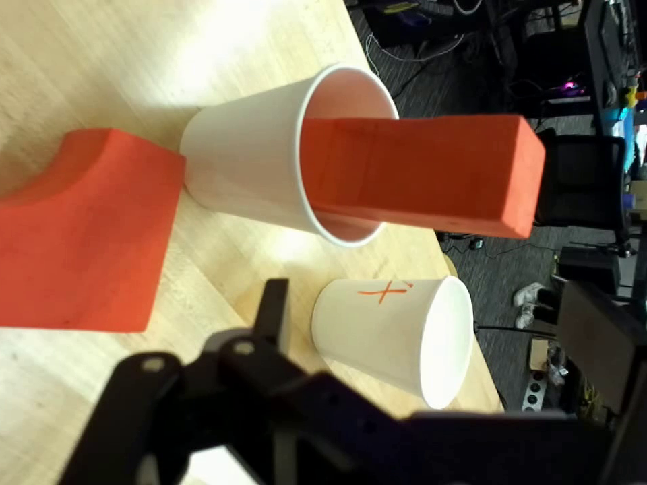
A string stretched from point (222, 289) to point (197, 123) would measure 9 centimetres.
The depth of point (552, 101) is 370 centimetres.
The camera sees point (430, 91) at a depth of 290 centimetres.
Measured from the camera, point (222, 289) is 28 centimetres away.
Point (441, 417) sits 10 centimetres from the camera.
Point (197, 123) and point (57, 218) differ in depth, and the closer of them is point (57, 218).
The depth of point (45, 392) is 21 centimetres.
